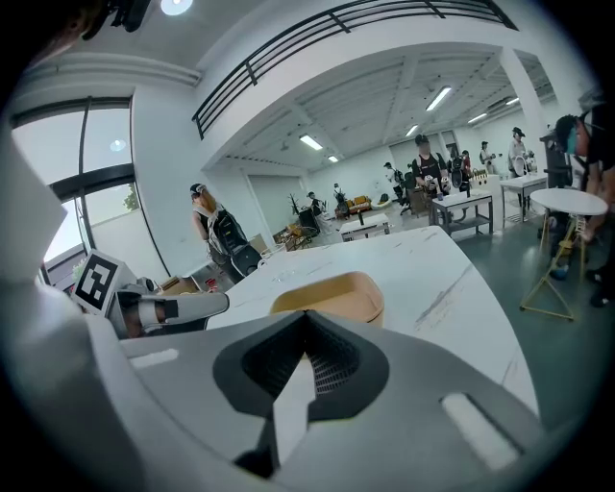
What's the distance from my viewpoint to the container at column 332, row 293?
0.27m
In this photo, does the surface at column 321, row 117 lie less than 1m from the point the shot was taken from? (yes/no)
No
What's the camera's distance to the surface at column 368, row 281?
0.22m
Checking: how far is the surface at column 247, row 185 from the container at column 332, row 293?
3.89m
What is the true 3D distance from the surface at column 368, row 281 to the surface at column 392, row 306?
0.06m
How far does the surface at column 390, row 189 lie from the point of view of this shot?
5.00m
